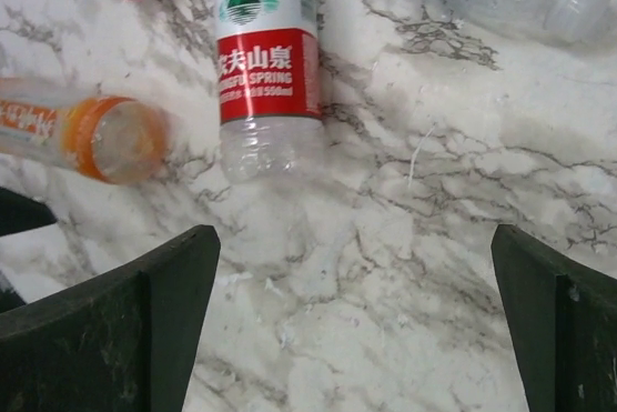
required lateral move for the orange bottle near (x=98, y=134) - left
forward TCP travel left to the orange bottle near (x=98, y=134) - 150 mm
